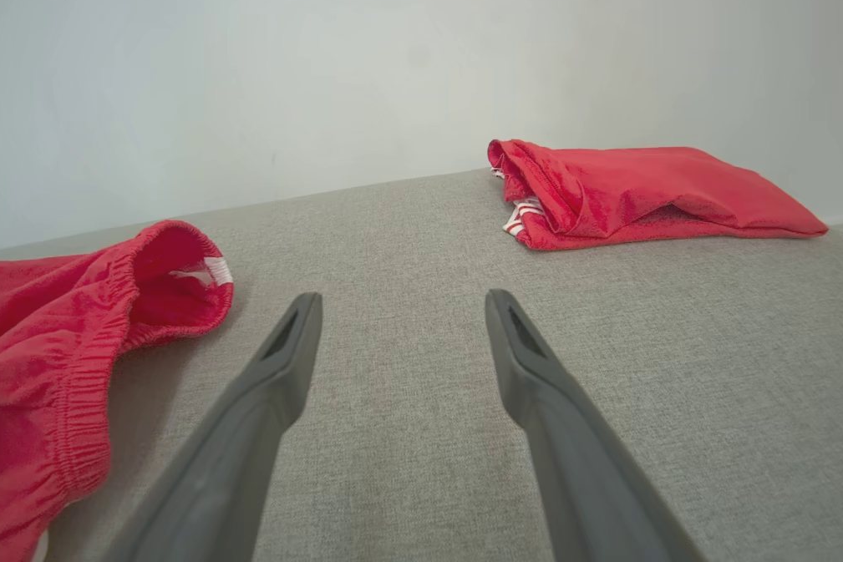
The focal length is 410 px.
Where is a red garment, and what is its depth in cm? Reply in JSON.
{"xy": [620, 195], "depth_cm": 27.2}
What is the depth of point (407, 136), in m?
0.598
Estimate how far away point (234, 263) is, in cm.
31.7
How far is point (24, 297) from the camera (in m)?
0.231
